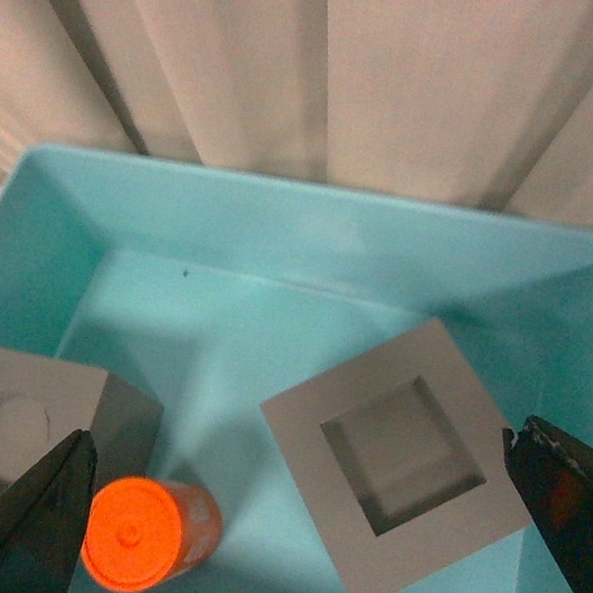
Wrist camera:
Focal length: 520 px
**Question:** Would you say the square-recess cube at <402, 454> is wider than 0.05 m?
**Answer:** Yes

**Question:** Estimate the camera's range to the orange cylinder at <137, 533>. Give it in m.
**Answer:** 0.215 m

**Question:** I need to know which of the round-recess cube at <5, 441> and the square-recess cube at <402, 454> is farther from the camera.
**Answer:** The round-recess cube

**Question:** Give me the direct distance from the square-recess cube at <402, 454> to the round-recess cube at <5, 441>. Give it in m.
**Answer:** 0.193 m

